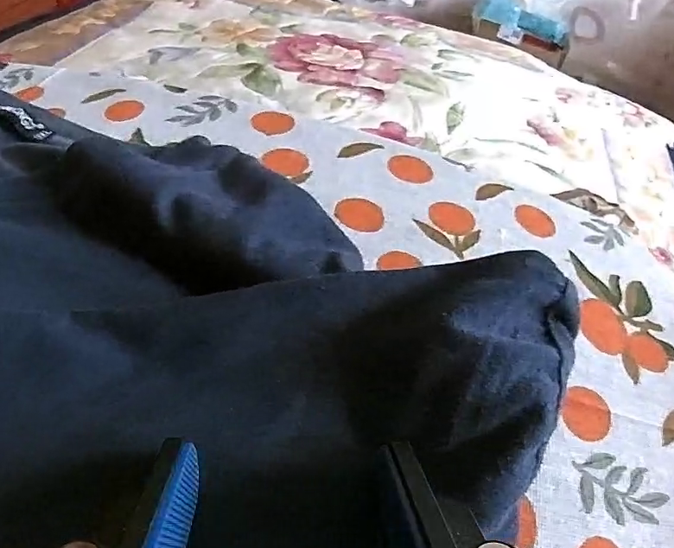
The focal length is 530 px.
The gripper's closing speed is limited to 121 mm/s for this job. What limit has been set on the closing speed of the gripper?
121 mm/s
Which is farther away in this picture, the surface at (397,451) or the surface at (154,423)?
My answer is the surface at (154,423).
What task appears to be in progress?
The gripper appears to be handling or arranging a dark piece of fabric.
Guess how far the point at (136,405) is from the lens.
Roughly 12.8cm from the viewpoint.
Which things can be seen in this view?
A dark piece of fabric, a cloth with a fruit print, a floral-patterned cover, a blue-topped object in the background and two gripper jaws are in view.
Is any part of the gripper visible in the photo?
Yes, its two jaws.
